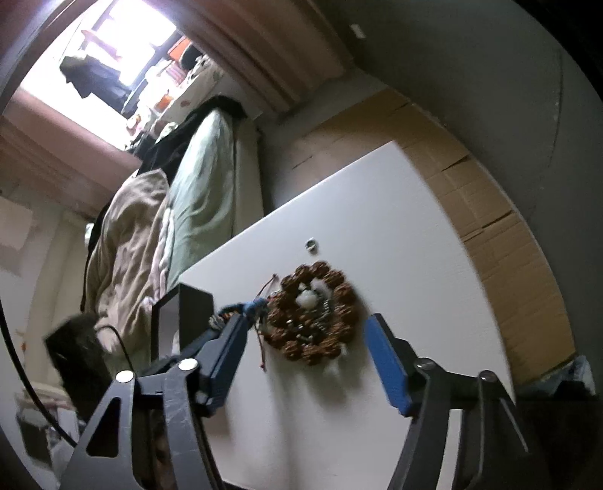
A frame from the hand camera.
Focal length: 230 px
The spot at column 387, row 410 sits 14.9cm from the camera.
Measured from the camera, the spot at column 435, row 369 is 6.7cm away.
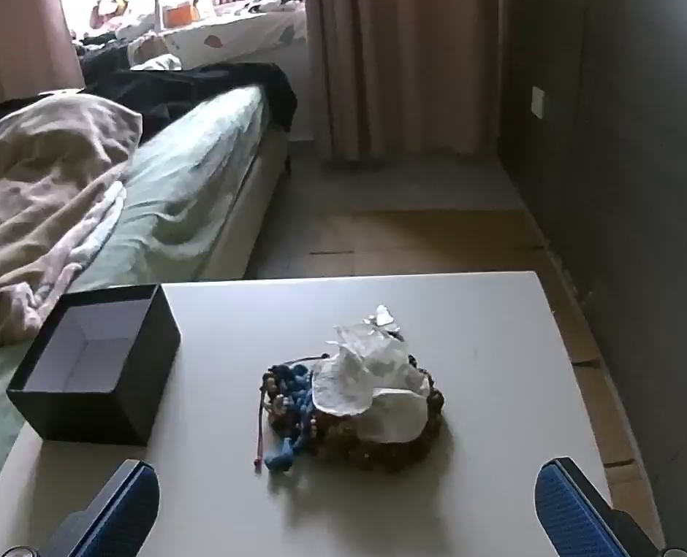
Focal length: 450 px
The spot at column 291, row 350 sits 34.9cm from the camera.
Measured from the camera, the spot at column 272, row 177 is 137.4cm away.
